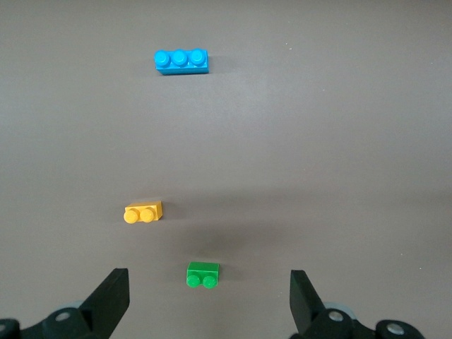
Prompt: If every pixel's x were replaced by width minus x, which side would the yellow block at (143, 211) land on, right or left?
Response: Right.

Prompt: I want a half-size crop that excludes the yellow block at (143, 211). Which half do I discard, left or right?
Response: Left.

